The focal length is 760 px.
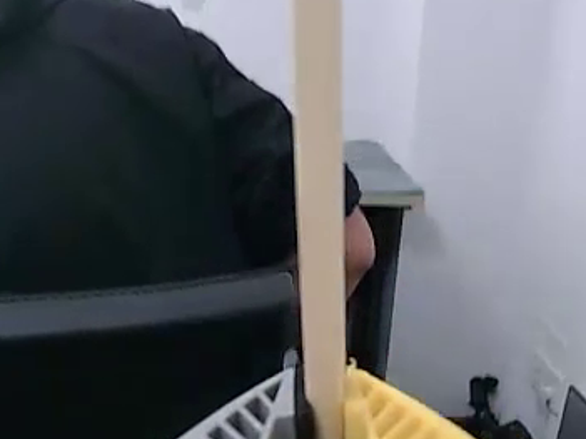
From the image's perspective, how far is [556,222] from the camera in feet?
4.655

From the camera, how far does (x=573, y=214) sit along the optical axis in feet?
4.464

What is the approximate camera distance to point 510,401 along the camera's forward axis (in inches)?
64.05

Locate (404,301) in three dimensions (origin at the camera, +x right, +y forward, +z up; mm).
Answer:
(252, 1693, -185)

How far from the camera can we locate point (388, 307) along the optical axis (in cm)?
164.6

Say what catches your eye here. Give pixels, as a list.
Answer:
- single light wooden chopstick [319,121]

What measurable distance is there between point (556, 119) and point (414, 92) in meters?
0.303

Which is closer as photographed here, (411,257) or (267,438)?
(267,438)

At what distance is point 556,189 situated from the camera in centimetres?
142.0

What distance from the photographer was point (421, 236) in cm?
165.1

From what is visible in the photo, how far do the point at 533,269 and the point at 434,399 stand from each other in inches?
16.98

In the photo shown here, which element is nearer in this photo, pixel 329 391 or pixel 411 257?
pixel 329 391

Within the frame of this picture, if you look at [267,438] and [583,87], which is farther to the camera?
[583,87]

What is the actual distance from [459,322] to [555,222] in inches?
14.56

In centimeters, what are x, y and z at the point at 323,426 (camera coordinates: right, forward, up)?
(0.5, 12.2, -3.4)

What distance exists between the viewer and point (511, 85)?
60.53 inches

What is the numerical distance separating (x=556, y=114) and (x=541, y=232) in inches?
9.23

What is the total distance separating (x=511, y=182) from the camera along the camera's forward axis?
1.586m
